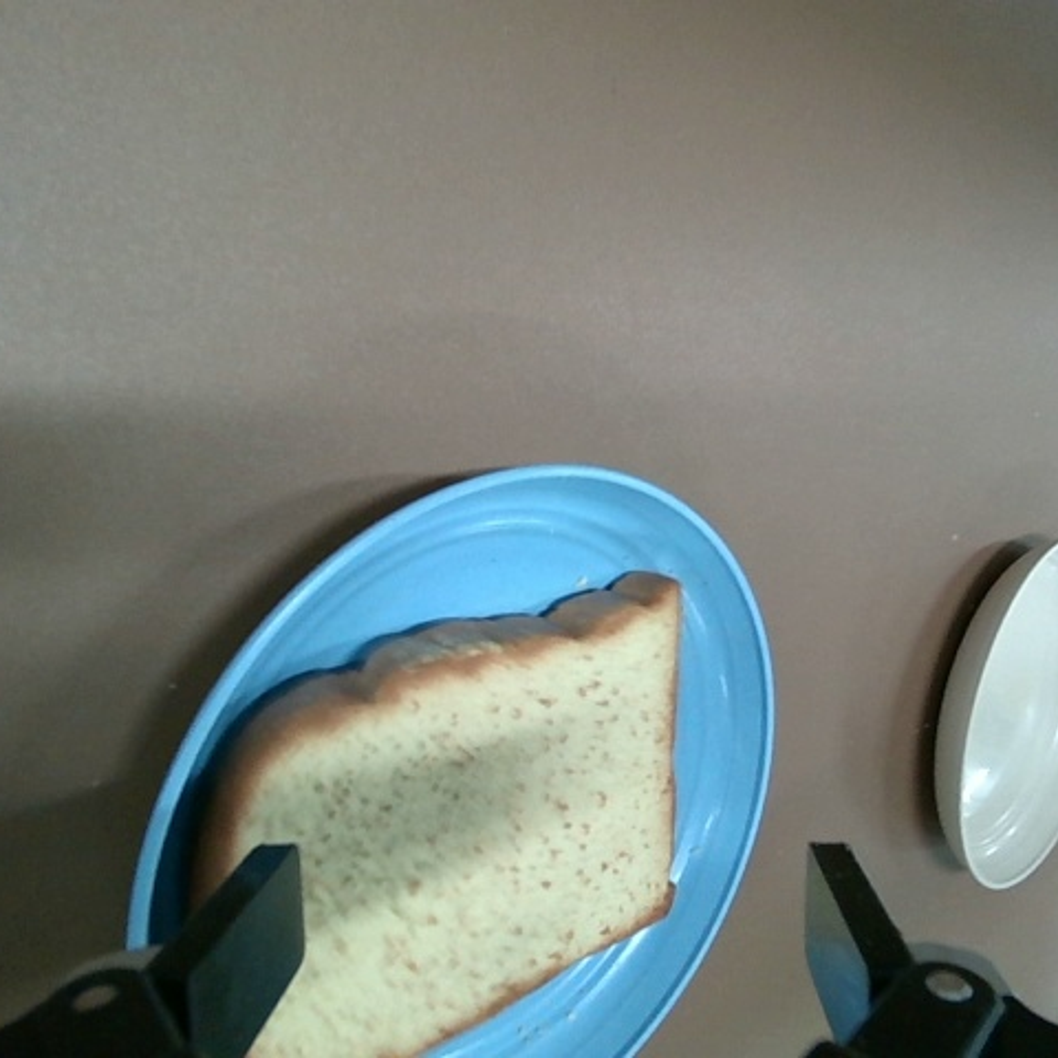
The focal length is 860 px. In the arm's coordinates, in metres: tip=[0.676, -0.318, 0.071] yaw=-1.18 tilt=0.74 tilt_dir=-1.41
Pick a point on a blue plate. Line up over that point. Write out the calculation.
Blue plate: at (538, 541)
Spot straight below the gripper: (413, 758)
Gap right in the picture ≈ 0.051 m
Gap up in the picture ≈ 0.042 m
Picture right, in the arm's axes = (cos(yaw), sin(yaw)) = (cos(-1.18), sin(-1.18)) = (0.381, -0.925)
Picture up, in the arm's axes = (-sin(yaw), cos(yaw)) = (0.925, 0.381)
Move = gap right * picture right + gap up * picture up = 0.051 * (0.381, -0.925) + 0.042 * (0.925, 0.381) = (0.058, -0.031) m
Target = tip + move = (0.676, -0.318) + (0.058, -0.031) = (0.734, -0.349) m
Distance to move = sqrt(0.058^2 + (-0.031)^2) = 0.066 m
Lined up already (within 0.02 m)? 0.066 >= 0.02, so no
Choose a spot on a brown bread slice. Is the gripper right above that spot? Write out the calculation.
Brown bread slice: at (472, 818)
Spot straight below the gripper: (413, 758)
Gap right in the picture ≈ 0.015 m
Gap up in the picture ≈ -0.022 m
Picture right, in the arm's axes = (cos(yaw), sin(yaw)) = (cos(-1.18), sin(-1.18)) = (0.381, -0.925)
Picture up, in the arm's axes = (-sin(yaw), cos(yaw)) = (0.925, 0.381)
Move = gap right * picture right + gap up * picture up = 0.015 * (0.381, -0.925) + (-0.022) * (0.925, 0.381) = (-0.015, -0.022) m
Target = tip + move = (0.676, -0.318) + (-0.015, -0.022) = (0.661, -0.340) m
Distance to move = sqrt((-0.015)^2 + (-0.022)^2) = 0.027 m
Lined up (within 0.02 m)? 0.027 >= 0.02, so no
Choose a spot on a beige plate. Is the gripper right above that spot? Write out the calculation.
Beige plate: at (1030, 713)
Spot straight below the gripper: (413, 758)
Gap right in the picture ≈ 0.407 m
Gap up in the picture ≈ -0.129 m, after correcting for the viewing angle (in raw pixels, the point is above the landing spot)
Picture right, in the arm's axes = (cos(yaw), sin(yaw)) = (cos(-1.18), sin(-1.18)) = (0.381, -0.925)
Picture up, in the arm's axes = (-sin(yaw), cos(yaw)) = (0.925, 0.381)
Move = gap right * picture right + gap up * picture up = 0.407 * (0.381, -0.925) + (-0.129) * (0.925, 0.381) = (0.036, -0.426) m
Target = tip + move = (0.676, -0.318) + (0.036, -0.426) = (0.712, -0.744) m
Distance to move = sqrt(0.036^2 + (-0.426)^2) = 0.428 m
Lined up (within 0.02 m)? 0.428 >= 0.02, so no
